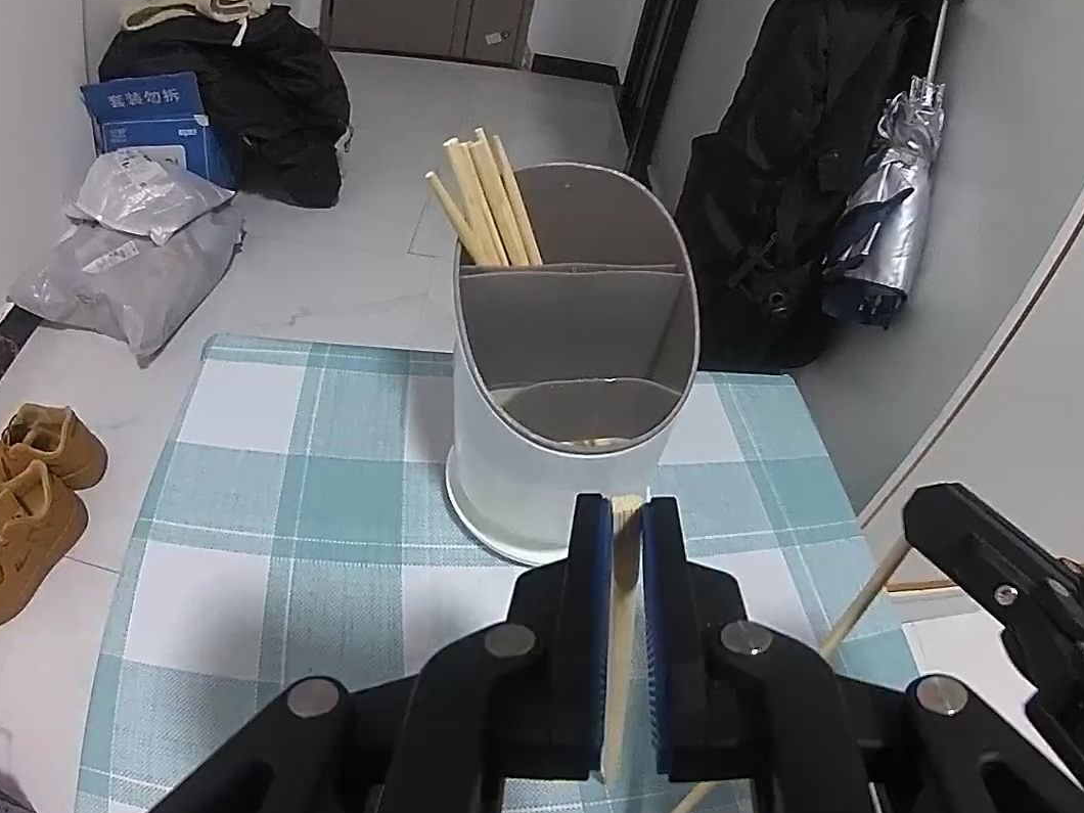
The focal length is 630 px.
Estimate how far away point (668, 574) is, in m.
0.09
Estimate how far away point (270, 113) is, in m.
1.04
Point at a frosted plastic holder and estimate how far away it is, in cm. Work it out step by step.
Location: (585, 360)
Endpoints: (454, 359), (695, 370)
Size in the image = √((695 - 454)² + (370 - 359)²) = 241 px
Real size ≈ 10.7 cm
Distance from the camera = focal length · real size / size in the image = 630 · 10.7 / 241 = 28.0 cm
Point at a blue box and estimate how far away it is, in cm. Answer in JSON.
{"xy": [153, 116], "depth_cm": 90.3}
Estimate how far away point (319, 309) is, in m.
1.04
